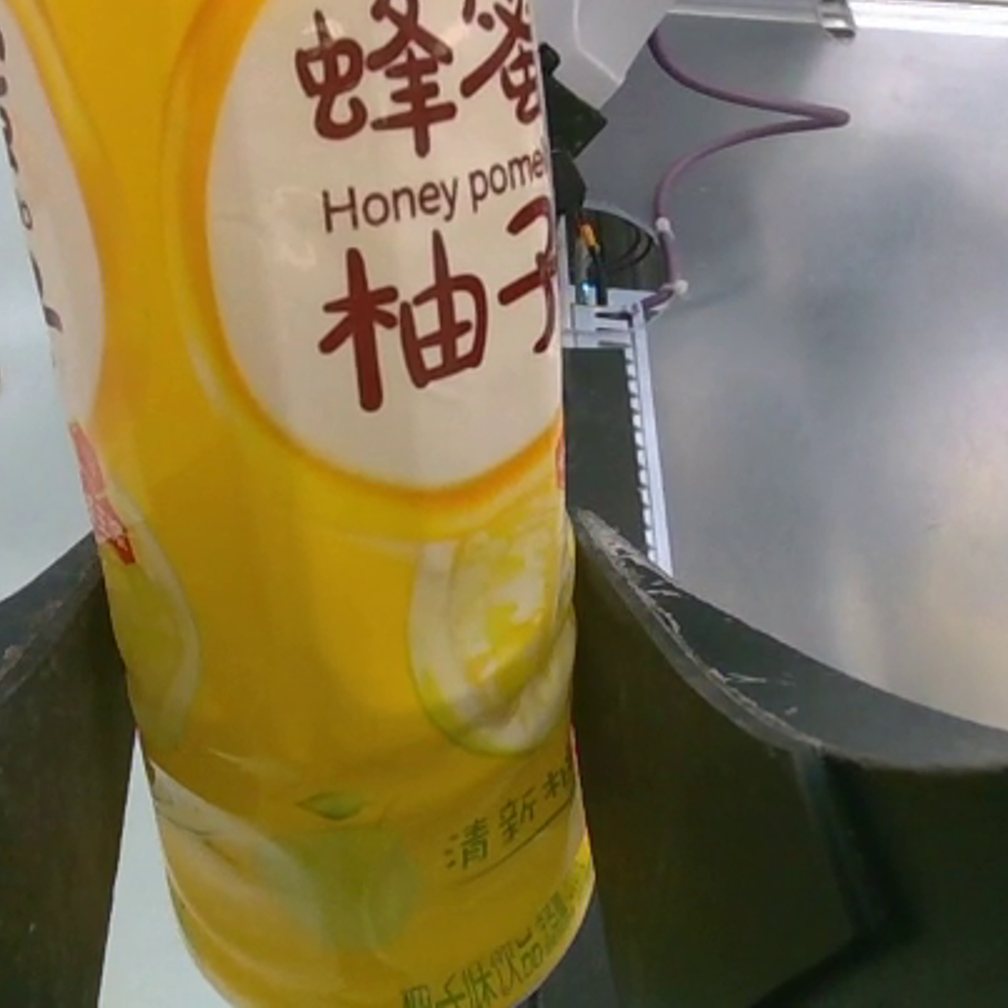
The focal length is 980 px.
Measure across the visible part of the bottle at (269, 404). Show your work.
True size ≈ 4.9 cm
Edge pixels: (72, 426), (559, 372)
Size in pixels = √((559 - 72)² + (426 - 372)²) = 490 px
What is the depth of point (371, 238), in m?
0.08
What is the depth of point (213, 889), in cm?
11.8
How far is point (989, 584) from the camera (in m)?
0.47
